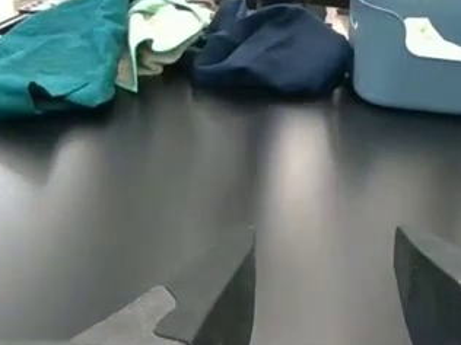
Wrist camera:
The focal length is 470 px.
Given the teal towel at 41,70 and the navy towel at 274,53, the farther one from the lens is the navy towel.
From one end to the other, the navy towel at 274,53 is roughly 179 mm.
